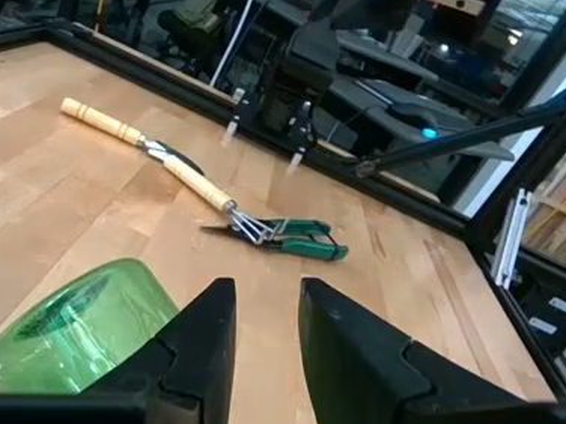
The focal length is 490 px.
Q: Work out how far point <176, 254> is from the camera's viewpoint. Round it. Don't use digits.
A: forty-one centimetres
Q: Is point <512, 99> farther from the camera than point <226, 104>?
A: yes
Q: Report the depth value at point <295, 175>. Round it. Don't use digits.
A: seventy-two centimetres
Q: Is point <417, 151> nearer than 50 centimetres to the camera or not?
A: no
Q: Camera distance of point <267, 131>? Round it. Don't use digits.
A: seventy-five centimetres
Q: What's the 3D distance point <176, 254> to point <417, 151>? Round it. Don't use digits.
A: forty-seven centimetres
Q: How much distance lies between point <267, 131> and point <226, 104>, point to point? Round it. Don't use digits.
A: nine centimetres
